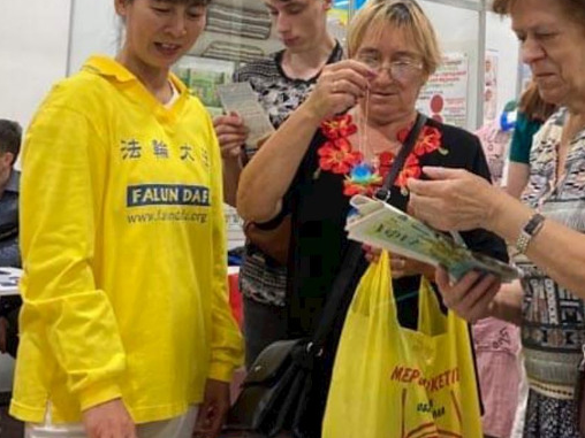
Question: How far from the camera would you say the yellow plastic shopping bag is?
Answer: 7.6 feet

Question: For the log: distance between the yellow plastic shopping bag near 403,392 and the woman's eyeglasses near 394,67?
Answer: 2.0 feet

